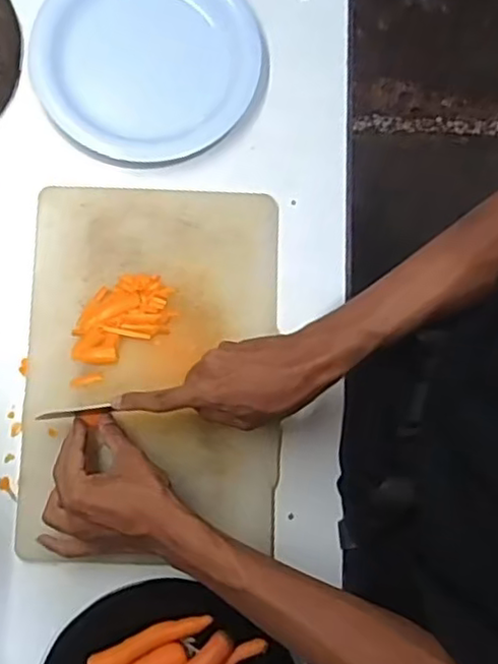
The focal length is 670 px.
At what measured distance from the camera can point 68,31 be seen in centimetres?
65.7

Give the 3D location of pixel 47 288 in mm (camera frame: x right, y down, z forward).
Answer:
(-189, -40, 615)

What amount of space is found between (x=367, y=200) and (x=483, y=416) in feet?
4.47

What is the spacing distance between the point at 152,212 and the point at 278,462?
26.7cm

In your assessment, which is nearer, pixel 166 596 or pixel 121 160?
pixel 166 596

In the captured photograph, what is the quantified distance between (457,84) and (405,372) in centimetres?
142.7

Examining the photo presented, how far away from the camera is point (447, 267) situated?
1.620 feet

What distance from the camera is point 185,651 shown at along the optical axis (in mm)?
553

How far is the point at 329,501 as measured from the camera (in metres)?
0.59

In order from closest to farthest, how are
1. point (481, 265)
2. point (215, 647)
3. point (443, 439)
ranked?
point (443, 439) < point (481, 265) < point (215, 647)

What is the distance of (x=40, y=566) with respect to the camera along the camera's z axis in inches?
23.10

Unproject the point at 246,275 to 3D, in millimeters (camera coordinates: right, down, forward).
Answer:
(-3, -52, 639)

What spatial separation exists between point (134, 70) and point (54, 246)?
0.645ft

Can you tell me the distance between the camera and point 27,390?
1.963 ft

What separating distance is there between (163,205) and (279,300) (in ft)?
0.48

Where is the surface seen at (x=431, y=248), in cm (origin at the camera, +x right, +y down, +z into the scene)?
(13.3, -6.0, 50.7)

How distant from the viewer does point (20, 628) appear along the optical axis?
1.889ft

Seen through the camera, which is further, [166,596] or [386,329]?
[166,596]

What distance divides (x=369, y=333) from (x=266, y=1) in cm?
40.8

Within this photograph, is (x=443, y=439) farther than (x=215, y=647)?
No

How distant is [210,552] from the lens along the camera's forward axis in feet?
1.59

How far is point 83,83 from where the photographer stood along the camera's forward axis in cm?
65.4

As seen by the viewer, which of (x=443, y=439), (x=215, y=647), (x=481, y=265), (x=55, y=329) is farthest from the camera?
(x=55, y=329)
